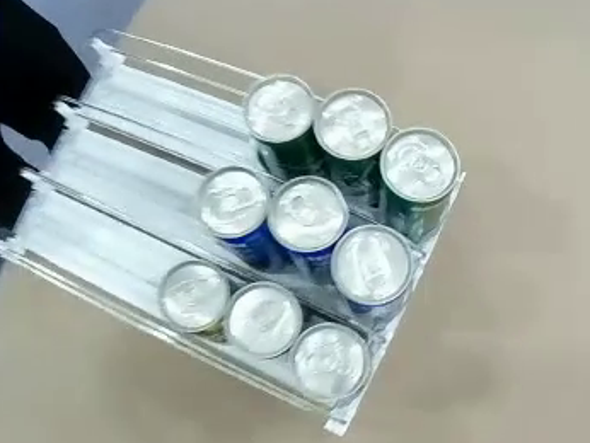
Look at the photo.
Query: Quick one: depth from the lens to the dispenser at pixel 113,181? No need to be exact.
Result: 58 cm
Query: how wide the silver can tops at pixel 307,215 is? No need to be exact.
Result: 5 cm
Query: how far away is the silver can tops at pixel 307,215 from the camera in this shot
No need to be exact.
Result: 39 cm
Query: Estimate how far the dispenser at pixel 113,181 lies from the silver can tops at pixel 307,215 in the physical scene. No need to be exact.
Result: 26 cm
